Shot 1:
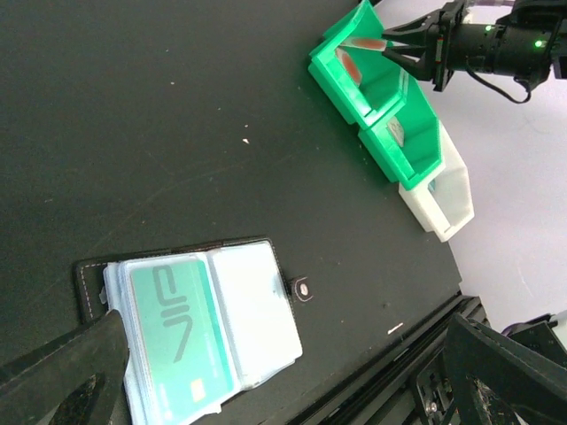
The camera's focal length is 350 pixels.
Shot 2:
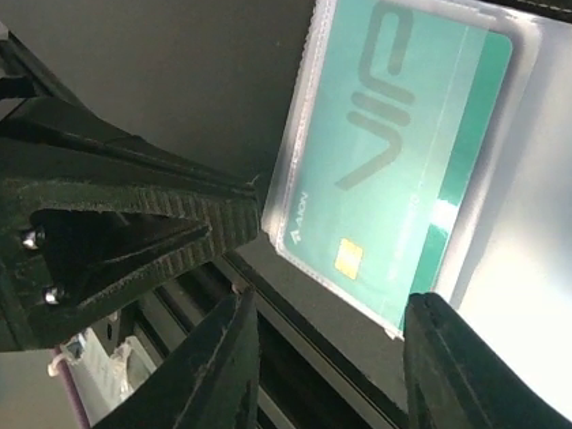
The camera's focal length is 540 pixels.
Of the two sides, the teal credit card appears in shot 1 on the left.
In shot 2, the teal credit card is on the right.
